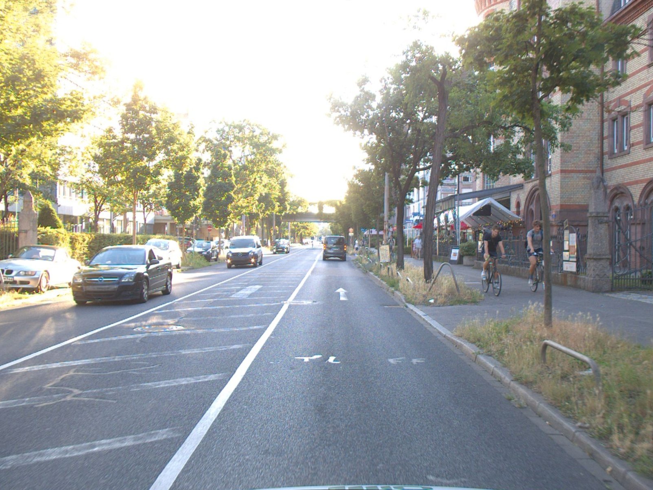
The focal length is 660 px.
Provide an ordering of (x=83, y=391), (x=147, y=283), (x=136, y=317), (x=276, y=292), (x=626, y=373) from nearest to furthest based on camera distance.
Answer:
(x=626, y=373), (x=83, y=391), (x=136, y=317), (x=147, y=283), (x=276, y=292)

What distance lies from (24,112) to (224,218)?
36510 mm

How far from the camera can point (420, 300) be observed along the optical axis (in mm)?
17336

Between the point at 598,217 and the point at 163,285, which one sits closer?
the point at 598,217

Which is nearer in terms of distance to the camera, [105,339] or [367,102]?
[105,339]

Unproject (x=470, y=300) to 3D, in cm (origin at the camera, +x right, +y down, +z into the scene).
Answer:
(362, 133, 1648)

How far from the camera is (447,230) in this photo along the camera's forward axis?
4010cm

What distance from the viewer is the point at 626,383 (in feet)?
20.0

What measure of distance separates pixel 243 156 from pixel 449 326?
63422mm

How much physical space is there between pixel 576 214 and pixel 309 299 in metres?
17.9

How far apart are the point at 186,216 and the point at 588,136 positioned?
23268 millimetres

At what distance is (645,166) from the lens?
26832 millimetres

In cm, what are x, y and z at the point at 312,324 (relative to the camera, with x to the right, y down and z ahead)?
(-26, 142, 1241)

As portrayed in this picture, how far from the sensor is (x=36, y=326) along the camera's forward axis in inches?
475

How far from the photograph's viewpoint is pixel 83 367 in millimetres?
7915

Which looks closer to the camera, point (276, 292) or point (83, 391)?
point (83, 391)

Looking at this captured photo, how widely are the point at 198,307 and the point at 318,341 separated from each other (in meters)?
5.72

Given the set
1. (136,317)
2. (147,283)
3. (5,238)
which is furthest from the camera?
(5,238)

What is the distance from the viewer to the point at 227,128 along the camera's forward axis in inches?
2795

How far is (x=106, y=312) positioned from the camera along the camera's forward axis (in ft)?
47.7

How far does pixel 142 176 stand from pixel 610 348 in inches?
996

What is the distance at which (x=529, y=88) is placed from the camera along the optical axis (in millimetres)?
11924

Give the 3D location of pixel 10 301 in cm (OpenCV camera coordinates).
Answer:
(-794, 136, 1681)
